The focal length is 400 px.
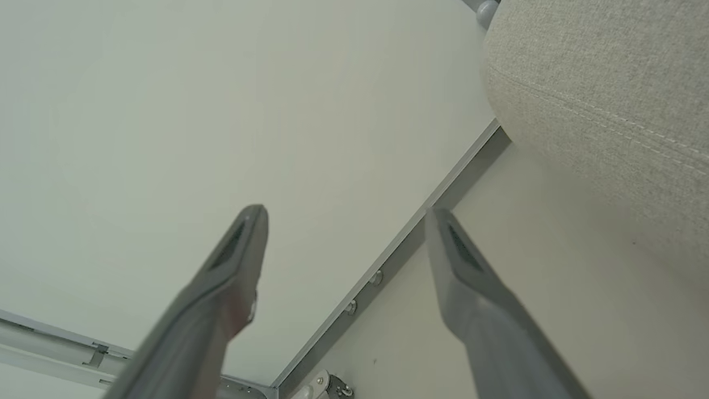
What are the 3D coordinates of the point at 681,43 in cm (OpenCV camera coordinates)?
(17.3, -8.3, 21.2)

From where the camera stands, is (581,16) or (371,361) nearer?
(581,16)

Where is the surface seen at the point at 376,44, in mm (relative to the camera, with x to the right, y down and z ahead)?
(38, -262, 676)

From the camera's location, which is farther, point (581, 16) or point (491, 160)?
point (491, 160)

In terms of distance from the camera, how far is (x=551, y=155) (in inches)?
13.62

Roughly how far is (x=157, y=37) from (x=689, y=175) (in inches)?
26.76

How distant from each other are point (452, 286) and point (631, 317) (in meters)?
0.557

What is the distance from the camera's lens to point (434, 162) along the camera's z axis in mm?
800

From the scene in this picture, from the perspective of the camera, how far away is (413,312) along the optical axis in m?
0.853

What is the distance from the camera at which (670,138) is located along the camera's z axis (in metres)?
0.215

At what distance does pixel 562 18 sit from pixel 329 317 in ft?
2.677

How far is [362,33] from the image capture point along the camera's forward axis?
2.177 feet

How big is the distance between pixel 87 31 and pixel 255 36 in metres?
0.258

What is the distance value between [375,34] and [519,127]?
1.227 ft

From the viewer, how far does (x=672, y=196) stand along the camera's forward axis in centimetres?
22.4

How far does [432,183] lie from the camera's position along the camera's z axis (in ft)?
2.703

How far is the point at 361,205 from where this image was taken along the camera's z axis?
0.822 meters

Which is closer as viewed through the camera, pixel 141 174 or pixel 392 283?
pixel 141 174

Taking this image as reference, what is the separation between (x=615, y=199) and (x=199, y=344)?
30.3 centimetres

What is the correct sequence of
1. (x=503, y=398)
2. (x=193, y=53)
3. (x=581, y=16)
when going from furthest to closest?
(x=193, y=53) → (x=581, y=16) → (x=503, y=398)

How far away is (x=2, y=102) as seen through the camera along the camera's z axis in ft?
1.975

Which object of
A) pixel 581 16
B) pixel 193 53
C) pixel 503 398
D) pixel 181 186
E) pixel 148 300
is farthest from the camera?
pixel 148 300

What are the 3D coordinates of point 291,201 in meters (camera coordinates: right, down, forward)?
(-0.126, 0.004, 0.791)
